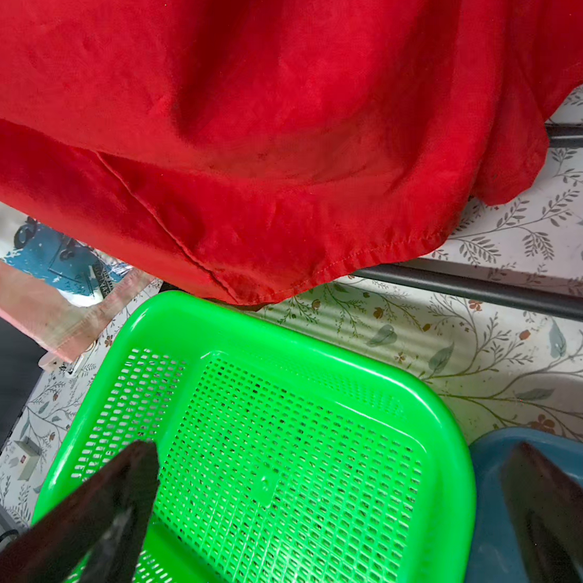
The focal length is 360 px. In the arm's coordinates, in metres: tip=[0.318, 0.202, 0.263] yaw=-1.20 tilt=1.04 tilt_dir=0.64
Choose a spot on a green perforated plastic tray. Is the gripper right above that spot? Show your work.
Green perforated plastic tray: at (315, 469)
Going straight down, the gripper lands at: (439, 472)
Error right in the image ≈ -0.132 m
Error up in the image ≈ 0.003 m
Image right, in the arm's axes = (cos(yaw), sin(yaw)) = (cos(-1.20), sin(-1.20)) = (0.362, -0.932)
Image up, in the arm's axes = (-sin(yaw), cos(yaw)) = (0.932, 0.362)
Move = error right × image right + error up × image up = -0.132 × (0.362, -0.932) + 0.003 × (0.932, 0.362) = (-0.045, 0.124) m
New position = tip + move = (0.318, 0.202) + (-0.045, 0.124) = (0.273, 0.326) m
Distance to move = √((-0.045)² + 0.124²) = 0.132 m
Lined up (within 0.02 m)? 0.132 ≥ 0.02, so no
